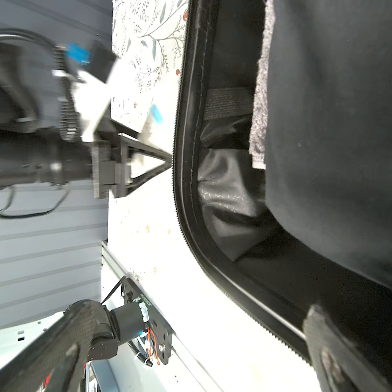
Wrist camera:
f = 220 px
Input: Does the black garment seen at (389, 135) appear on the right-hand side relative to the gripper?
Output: Yes.
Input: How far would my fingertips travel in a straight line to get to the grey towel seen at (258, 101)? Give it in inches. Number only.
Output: 5.6
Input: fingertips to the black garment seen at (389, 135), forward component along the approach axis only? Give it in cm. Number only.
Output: 1.8
